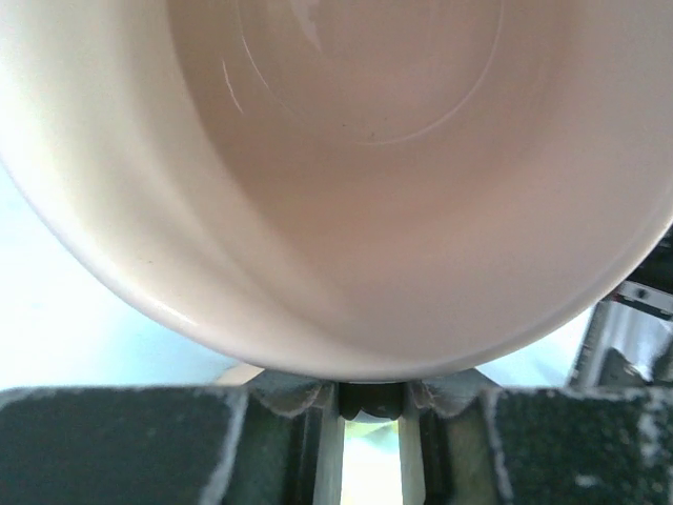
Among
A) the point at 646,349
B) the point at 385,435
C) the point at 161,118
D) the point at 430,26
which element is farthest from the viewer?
the point at 646,349

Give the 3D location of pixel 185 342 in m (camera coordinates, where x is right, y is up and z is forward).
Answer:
(-0.119, -0.071, 0.371)

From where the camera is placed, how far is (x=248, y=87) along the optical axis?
13.5 centimetres

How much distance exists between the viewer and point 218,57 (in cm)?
13.0

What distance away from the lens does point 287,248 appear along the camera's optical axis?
0.118 m

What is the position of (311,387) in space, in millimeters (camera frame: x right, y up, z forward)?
(-4, -24, 81)

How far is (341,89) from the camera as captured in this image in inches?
5.57

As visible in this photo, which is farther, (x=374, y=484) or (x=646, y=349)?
(x=646, y=349)

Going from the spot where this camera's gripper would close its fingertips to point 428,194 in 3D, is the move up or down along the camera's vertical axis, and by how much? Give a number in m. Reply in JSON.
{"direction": "up", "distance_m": 0.036}

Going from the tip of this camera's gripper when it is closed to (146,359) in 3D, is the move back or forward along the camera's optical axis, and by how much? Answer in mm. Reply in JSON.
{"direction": "forward", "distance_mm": 204}

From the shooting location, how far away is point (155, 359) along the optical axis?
0.356 meters

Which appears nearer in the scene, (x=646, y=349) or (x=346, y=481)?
(x=346, y=481)

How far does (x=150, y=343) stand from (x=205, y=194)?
0.279 m

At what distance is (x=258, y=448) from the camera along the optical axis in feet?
0.139

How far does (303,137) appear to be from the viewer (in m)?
0.139

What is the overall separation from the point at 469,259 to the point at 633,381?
648mm

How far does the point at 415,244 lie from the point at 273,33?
0.077 m

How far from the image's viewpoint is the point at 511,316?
93 millimetres

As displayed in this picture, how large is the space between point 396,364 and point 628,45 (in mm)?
83

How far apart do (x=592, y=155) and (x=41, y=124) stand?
0.113 meters

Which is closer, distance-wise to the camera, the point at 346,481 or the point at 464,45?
the point at 464,45

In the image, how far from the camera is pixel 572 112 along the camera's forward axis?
105mm

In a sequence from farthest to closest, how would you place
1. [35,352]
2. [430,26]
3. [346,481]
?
1. [346,481]
2. [35,352]
3. [430,26]

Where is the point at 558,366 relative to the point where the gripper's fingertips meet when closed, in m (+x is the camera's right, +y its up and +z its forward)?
(0.268, -0.125, 0.398)

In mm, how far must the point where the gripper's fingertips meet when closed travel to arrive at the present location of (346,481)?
279

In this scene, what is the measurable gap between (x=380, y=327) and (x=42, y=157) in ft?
0.240

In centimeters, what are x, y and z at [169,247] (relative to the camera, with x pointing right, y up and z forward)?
(-3.5, 0.1, 10.0)
